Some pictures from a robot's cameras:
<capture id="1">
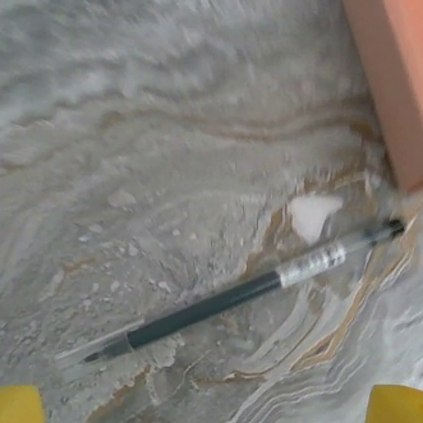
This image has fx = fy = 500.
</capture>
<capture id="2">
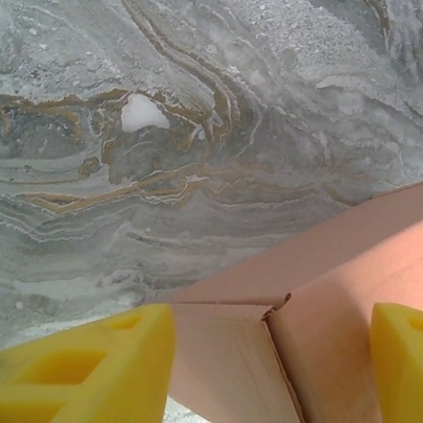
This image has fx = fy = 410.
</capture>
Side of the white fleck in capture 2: left.
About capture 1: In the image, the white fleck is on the right.
